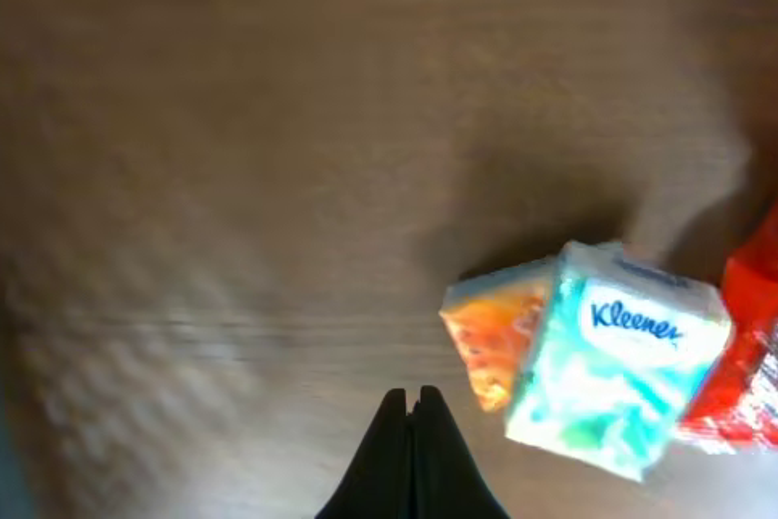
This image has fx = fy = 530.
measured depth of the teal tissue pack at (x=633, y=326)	16.5 cm
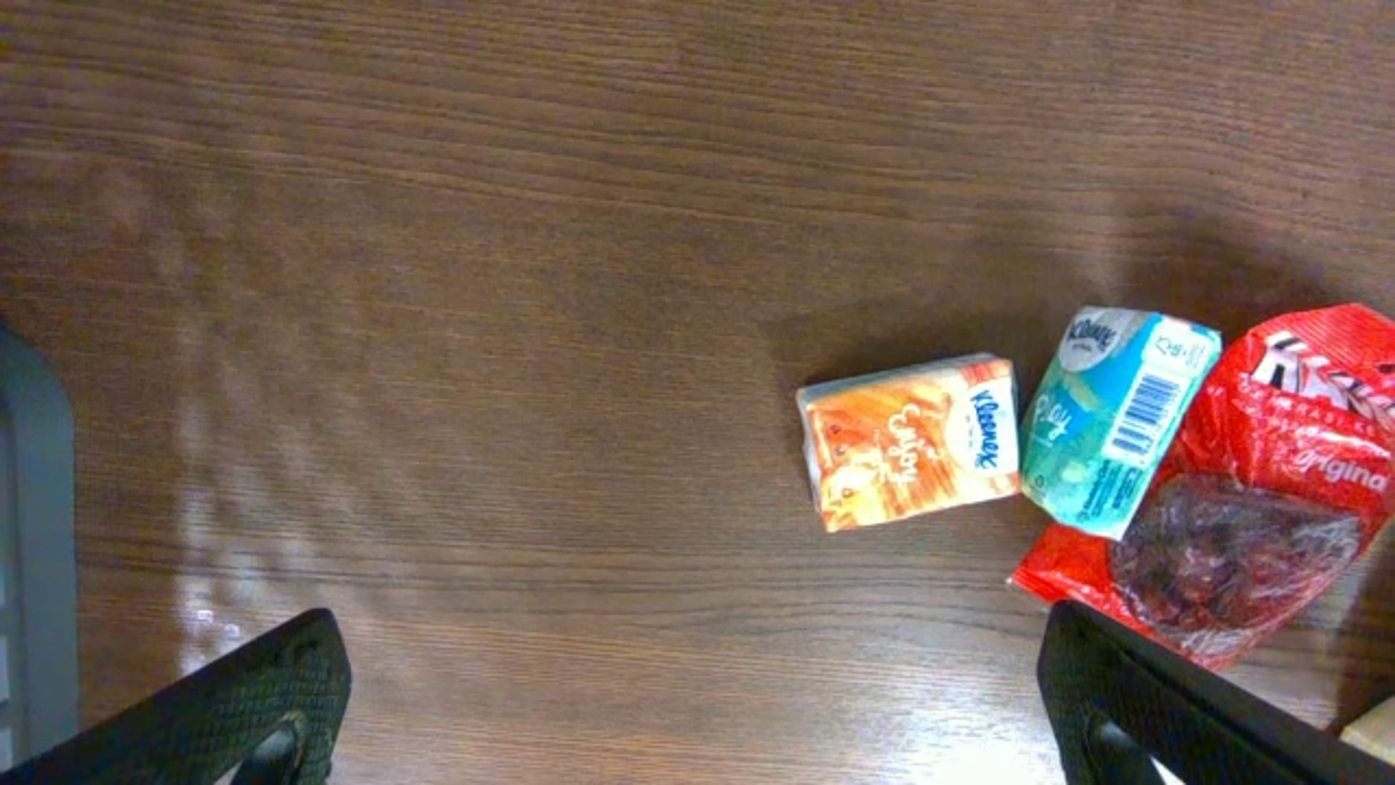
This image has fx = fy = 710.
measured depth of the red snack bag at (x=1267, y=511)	25.2 cm
